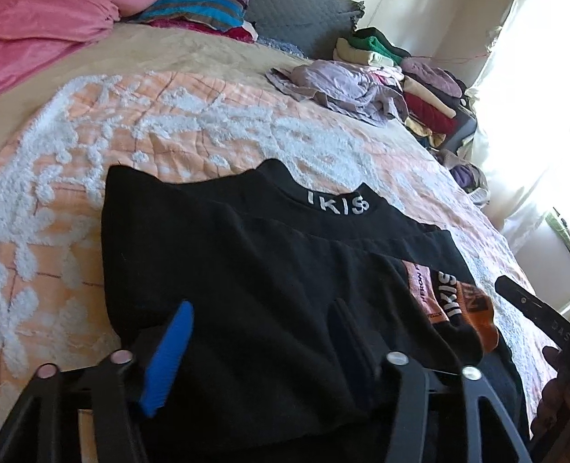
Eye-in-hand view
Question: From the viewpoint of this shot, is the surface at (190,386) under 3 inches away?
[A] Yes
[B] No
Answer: [B] No

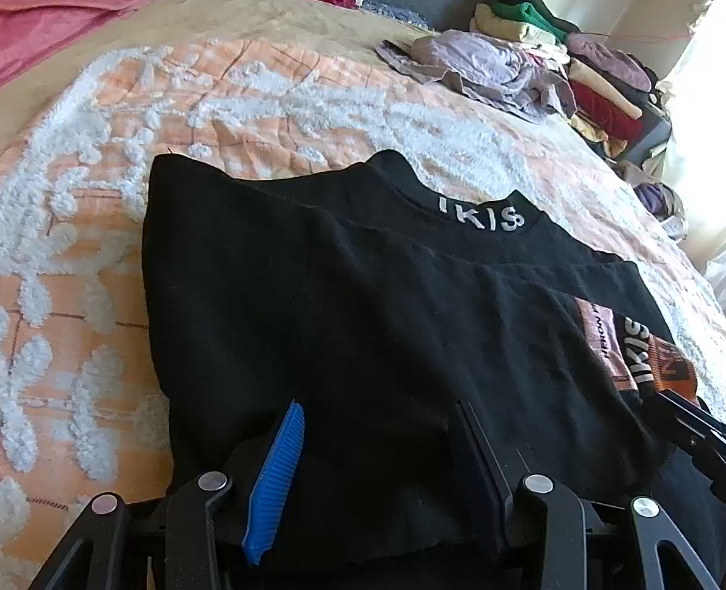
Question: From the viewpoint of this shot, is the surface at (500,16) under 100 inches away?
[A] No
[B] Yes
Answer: [B] Yes

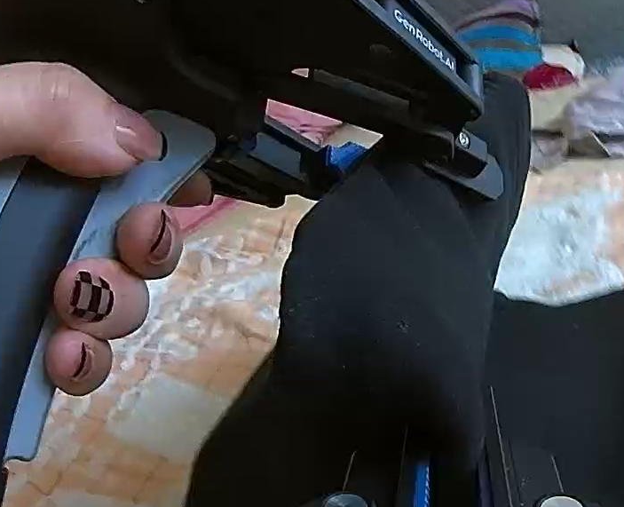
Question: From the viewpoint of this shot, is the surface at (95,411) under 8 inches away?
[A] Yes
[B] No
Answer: [B] No

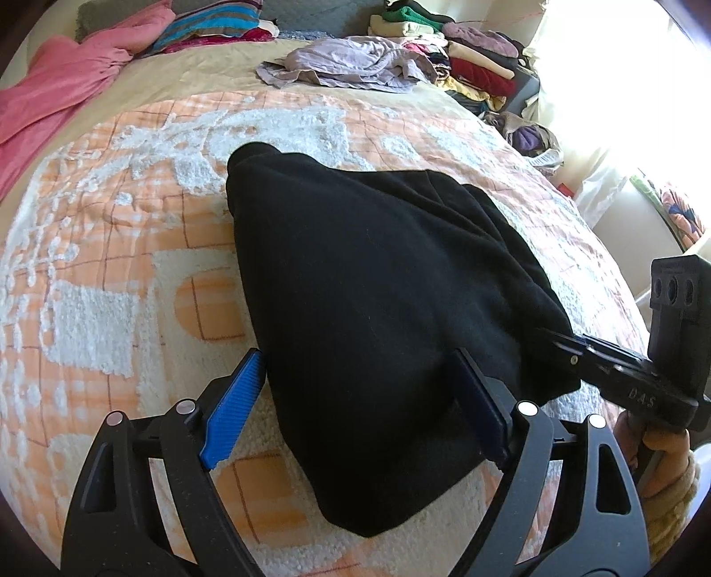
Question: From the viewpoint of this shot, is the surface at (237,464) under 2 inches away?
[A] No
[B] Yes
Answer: [A] No

